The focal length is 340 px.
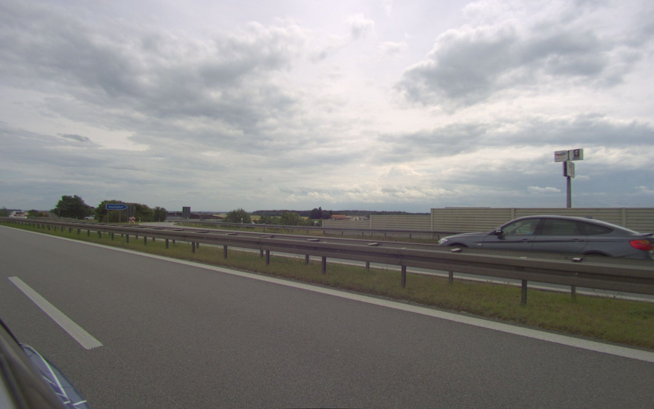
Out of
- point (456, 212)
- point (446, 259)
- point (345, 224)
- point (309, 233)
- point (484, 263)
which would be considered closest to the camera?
point (484, 263)

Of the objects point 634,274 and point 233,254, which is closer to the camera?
point 634,274

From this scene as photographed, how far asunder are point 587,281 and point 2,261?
14.6m

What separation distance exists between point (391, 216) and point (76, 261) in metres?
19.9

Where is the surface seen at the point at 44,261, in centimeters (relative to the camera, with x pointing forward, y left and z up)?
(1040, 849, -174)

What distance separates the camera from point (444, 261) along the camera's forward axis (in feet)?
18.3

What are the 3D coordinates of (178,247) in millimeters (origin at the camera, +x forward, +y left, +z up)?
(13771, 5812, -1758)

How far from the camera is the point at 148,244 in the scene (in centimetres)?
1482

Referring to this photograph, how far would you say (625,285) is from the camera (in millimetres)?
4113

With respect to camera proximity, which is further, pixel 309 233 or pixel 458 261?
pixel 309 233

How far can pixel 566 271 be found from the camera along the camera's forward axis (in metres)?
4.49

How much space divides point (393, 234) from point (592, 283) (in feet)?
65.1

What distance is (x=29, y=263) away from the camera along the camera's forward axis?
9962 mm

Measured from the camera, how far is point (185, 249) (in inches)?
522

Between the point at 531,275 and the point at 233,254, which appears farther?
the point at 233,254

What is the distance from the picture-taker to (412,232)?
22983mm

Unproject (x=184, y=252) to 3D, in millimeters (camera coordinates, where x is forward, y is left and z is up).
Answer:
(12458, 5026, -1763)

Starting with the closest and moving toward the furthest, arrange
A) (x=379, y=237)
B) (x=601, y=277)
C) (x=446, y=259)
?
(x=601, y=277)
(x=446, y=259)
(x=379, y=237)

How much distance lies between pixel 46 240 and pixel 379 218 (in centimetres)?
2104

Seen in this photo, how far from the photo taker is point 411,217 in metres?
24.5

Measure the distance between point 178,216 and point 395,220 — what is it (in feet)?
191

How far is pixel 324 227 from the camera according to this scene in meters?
29.9

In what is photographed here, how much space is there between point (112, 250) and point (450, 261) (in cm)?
1317
